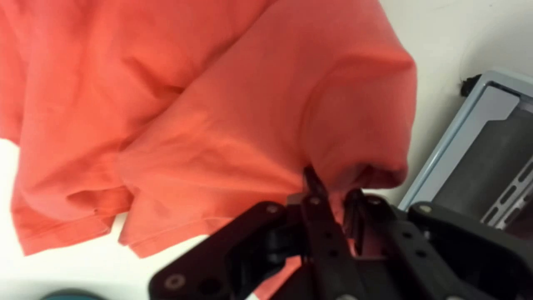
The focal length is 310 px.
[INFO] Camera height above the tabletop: 247 mm
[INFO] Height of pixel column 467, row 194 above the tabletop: 65 mm
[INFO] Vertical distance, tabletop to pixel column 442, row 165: 43 mm
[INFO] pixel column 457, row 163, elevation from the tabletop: 50 mm
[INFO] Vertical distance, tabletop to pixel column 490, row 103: 47 mm
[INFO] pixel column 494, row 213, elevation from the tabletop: 82 mm
